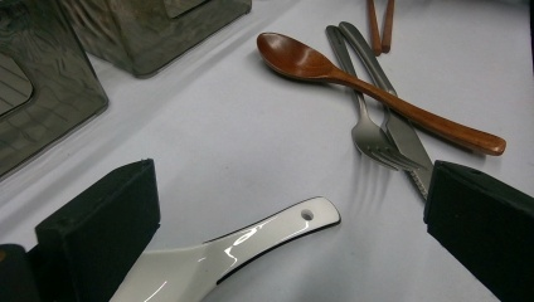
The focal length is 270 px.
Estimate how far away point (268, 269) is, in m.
0.126
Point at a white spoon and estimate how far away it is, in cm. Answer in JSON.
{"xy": [173, 274], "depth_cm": 12.3}
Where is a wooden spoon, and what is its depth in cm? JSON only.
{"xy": [291, 58], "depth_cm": 21.0}
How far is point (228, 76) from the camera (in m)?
0.214
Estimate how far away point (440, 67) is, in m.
0.236
